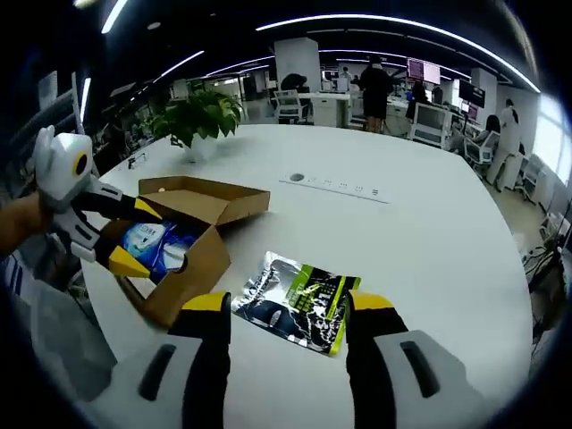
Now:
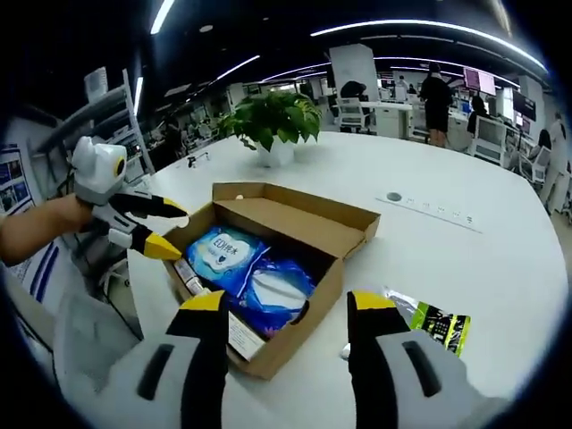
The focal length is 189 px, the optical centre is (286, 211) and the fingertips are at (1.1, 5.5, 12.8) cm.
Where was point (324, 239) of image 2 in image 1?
[209, 213]
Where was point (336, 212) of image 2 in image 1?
[223, 191]
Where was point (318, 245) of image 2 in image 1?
[203, 218]
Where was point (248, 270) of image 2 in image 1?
[159, 244]
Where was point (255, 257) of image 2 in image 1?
[165, 233]
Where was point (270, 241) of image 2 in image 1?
[177, 221]
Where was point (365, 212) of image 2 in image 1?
[249, 189]
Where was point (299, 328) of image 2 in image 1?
[186, 280]
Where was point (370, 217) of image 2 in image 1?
[251, 193]
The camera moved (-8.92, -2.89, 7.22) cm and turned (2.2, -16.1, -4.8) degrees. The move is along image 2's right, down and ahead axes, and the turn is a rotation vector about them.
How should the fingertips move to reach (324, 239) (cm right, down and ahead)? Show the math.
Match in image 1: (209, 213)
Lens distortion: too large to triangulate
Depth by eye: about 25.5 cm
Right of the camera: about 5.3 cm
Down from the camera: about 3.9 cm
Offset = (right, down, depth) - fingertips = (5.3, 3.9, 25.5) - (1.1, 5.5, 12.8) = (4.2, -1.6, 12.7) cm
Between the fingers? no
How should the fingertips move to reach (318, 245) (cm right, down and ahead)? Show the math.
Match in image 1: (203, 218)
Lens distortion: too large to triangulate
Depth by eye: about 22.9 cm
Right of the camera = (x - centre x) * depth / focal length = (318 - 286) * 22.9 / 189 = 3.9 cm
Down from the camera = (y - centre y) * depth / focal length = (245 - 211) * 22.9 / 189 = 4.1 cm
Offset = (right, down, depth) - fingertips = (3.9, 4.1, 22.9) - (1.1, 5.5, 12.8) = (2.8, -1.4, 10.1) cm
Between the fingers? no
